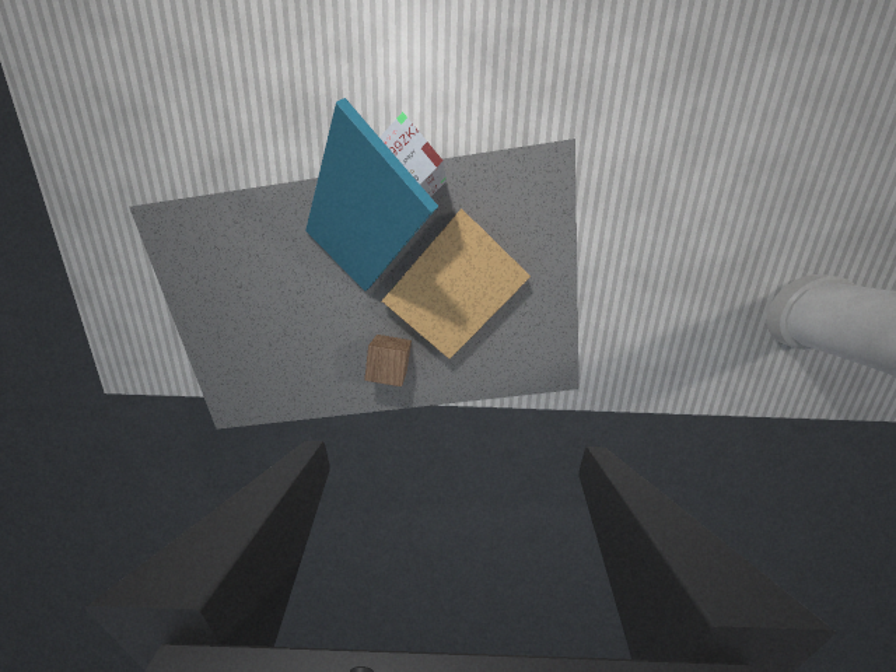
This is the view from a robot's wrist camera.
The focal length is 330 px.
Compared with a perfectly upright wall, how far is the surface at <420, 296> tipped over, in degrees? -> 90
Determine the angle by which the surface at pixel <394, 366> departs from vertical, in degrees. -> 90
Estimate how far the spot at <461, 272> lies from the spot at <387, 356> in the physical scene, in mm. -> 130
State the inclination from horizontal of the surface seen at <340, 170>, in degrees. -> 48
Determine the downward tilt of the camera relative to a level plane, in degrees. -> 73
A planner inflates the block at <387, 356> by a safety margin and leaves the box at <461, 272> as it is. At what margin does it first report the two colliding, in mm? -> 21
